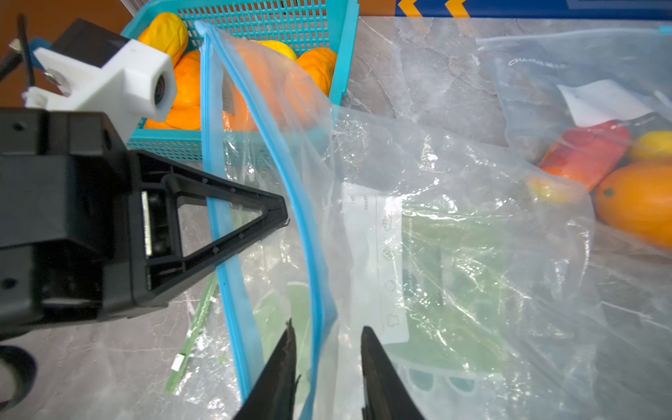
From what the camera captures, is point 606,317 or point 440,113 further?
point 440,113

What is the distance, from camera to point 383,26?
0.433m

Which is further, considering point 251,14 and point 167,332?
point 251,14

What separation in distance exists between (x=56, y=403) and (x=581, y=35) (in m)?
0.832

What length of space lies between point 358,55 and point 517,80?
24.5 centimetres

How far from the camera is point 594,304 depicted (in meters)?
0.227

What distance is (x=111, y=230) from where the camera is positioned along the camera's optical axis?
9.2cm

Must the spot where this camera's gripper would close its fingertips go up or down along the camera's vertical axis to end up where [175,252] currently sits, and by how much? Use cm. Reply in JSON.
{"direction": "up", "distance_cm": 3.1}

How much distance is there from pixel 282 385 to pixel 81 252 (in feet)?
0.256

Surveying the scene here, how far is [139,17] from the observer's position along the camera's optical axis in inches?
14.53

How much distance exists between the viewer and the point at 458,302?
244 millimetres

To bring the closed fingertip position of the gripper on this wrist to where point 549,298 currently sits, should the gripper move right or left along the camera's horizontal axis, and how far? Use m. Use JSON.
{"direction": "right", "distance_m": 0.220}

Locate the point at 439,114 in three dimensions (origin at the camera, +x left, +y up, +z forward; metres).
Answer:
(-0.160, 0.122, 0.339)

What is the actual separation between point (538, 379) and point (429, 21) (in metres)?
0.498

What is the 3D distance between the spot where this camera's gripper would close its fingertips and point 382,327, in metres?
0.166

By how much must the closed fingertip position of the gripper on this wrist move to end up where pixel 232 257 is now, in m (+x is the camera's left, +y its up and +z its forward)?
(0.053, 0.024, 0.033)

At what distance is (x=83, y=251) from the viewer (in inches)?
3.09

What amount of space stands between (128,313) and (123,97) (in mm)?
109

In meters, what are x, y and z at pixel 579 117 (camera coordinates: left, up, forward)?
(-0.281, 0.092, 0.263)

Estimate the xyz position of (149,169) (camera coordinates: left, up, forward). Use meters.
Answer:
(0.085, 0.016, 0.112)

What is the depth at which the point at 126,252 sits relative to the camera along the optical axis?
0.304ft

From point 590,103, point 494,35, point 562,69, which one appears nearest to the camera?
point 590,103

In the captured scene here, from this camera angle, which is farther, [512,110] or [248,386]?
[512,110]

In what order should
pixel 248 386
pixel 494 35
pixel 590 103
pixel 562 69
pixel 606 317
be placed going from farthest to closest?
1. pixel 494 35
2. pixel 562 69
3. pixel 590 103
4. pixel 606 317
5. pixel 248 386

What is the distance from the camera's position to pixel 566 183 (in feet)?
0.780

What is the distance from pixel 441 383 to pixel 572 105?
0.319 metres

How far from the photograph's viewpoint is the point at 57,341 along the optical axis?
297 mm
